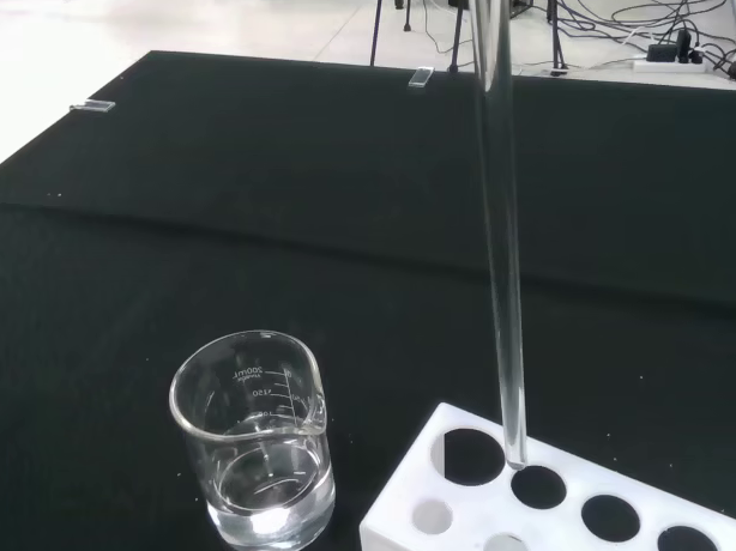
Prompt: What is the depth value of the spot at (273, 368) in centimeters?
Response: 37.1

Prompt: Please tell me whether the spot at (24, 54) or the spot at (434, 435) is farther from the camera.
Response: spot at (24, 54)

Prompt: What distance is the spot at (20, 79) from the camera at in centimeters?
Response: 255.5

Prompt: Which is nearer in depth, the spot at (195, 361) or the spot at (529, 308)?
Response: spot at (195, 361)

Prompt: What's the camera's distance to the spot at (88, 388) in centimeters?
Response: 47.1

